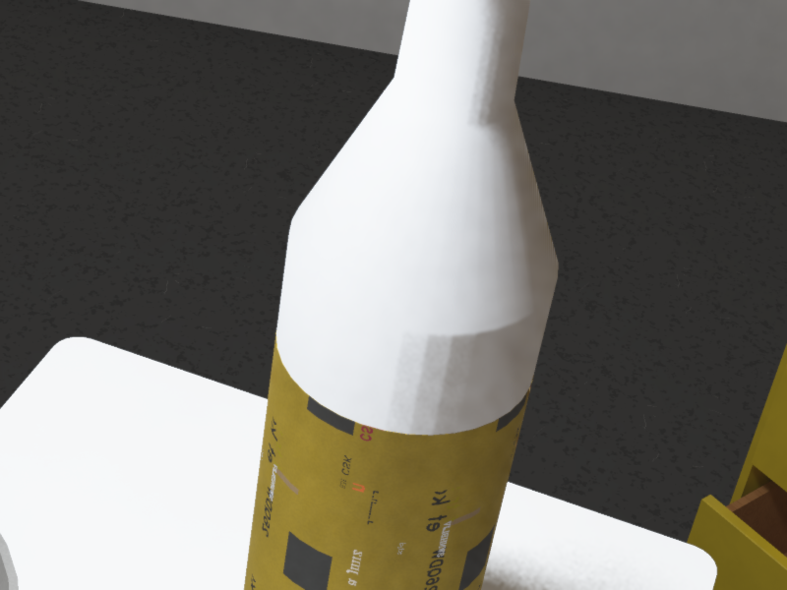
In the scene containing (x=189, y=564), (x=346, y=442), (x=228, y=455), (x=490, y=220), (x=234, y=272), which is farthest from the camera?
(x=234, y=272)

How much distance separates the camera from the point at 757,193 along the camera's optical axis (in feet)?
8.503

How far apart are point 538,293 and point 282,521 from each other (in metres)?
0.110

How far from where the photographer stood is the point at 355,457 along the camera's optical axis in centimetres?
49.1

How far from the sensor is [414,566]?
0.517 m

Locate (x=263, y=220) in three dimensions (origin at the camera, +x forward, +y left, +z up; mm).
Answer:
(2364, 175, 100)

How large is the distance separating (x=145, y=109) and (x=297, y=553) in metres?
2.071

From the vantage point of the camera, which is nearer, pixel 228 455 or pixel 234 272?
pixel 228 455

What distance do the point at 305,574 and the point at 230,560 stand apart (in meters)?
0.120

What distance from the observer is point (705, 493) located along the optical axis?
6.749 feet

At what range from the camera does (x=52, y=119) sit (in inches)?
97.87

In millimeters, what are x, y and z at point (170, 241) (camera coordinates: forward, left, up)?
(2298, 291, 70)

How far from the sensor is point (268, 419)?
0.521 metres

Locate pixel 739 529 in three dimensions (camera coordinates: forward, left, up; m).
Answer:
(1.527, -0.300, -0.204)

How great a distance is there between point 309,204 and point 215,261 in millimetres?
1808

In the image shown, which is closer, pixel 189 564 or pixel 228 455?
pixel 189 564

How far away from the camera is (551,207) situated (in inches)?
97.83

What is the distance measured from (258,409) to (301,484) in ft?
0.659

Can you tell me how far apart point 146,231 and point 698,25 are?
935 millimetres

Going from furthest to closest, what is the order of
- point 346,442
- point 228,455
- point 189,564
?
point 228,455 → point 189,564 → point 346,442

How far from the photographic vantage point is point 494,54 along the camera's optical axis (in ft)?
1.438

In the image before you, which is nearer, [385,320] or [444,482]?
[385,320]

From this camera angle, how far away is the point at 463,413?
1.584ft
